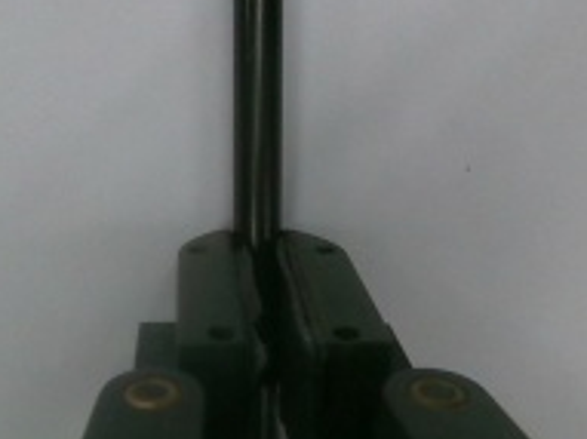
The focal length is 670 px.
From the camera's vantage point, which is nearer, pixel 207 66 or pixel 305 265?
pixel 305 265

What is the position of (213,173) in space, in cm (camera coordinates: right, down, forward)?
(-1.3, -0.7, 10.7)

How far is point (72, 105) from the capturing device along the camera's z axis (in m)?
0.103

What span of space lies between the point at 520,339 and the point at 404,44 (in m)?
0.053

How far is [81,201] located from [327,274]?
1.71 inches

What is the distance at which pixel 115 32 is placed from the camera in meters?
0.104

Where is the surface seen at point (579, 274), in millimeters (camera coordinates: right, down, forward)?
(47, 9, 119)

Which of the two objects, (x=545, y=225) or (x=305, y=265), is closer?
(x=305, y=265)

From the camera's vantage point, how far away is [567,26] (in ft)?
0.384

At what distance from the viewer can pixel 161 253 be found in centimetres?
10.6

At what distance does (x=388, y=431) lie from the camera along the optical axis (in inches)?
2.66

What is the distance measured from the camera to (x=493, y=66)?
115 mm

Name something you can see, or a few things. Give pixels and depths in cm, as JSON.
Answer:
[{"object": "thin handle", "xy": [256, 62], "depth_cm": 10.0}]

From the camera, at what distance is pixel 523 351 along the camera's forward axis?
117mm

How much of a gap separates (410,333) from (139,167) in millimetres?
52

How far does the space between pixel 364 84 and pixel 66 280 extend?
58 mm

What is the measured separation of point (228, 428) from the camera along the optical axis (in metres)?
0.072
